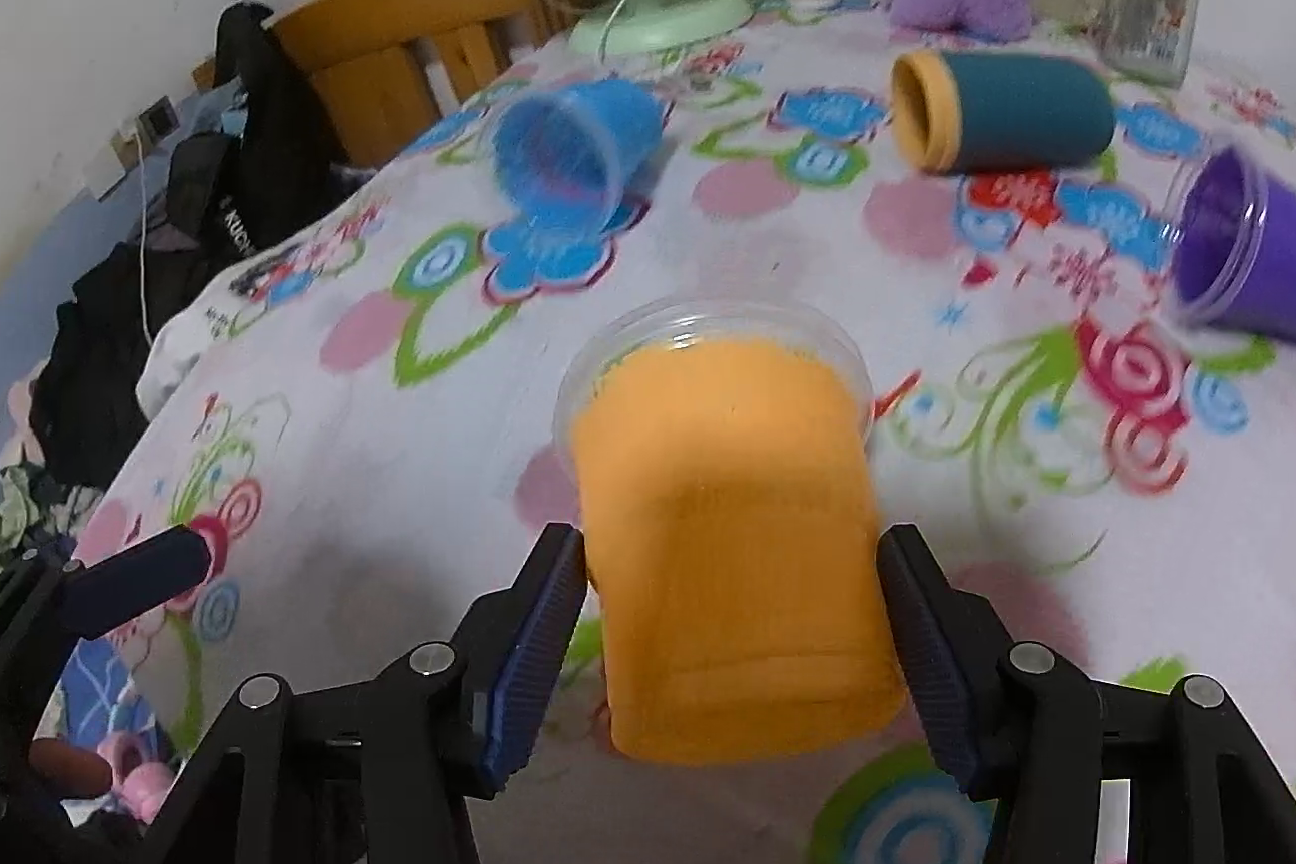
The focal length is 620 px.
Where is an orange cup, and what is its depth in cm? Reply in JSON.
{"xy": [736, 548], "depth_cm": 9.6}
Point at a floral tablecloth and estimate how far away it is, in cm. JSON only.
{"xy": [1234, 596], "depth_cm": 12.7}
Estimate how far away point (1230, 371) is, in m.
0.177
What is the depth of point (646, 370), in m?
0.117
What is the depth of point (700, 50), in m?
0.447
